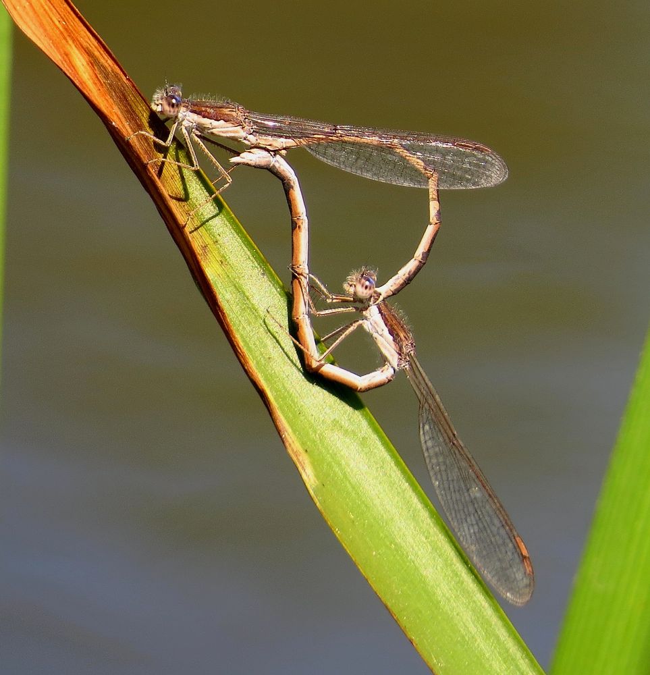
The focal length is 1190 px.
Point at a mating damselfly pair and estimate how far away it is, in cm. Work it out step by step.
Pixel: (364, 287)
Edge pixels: (287, 117), (526, 599)
Size in the image = sqrt((526 - 287)^2 + (599 - 117)^2) = 538 px
Actual size ≈ 4.3 cm
Distance = focal length * actual size / size in the image = 1190 * 4.3 / 538 = 9.5 cm
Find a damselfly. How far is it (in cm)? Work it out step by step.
Pixel: (434, 419)
Edge pixels: (248, 152), (528, 598)
Size in the image = sqrt((528 - 248)^2 + (598 - 152)^2) = 527 px
Actual size ≈ 4.1 cm
Distance = focal length * actual size / size in the image = 1190 * 4.1 / 527 = 9.3 cm
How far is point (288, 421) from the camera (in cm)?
6.9
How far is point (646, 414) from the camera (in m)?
0.060
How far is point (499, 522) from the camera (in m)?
0.093
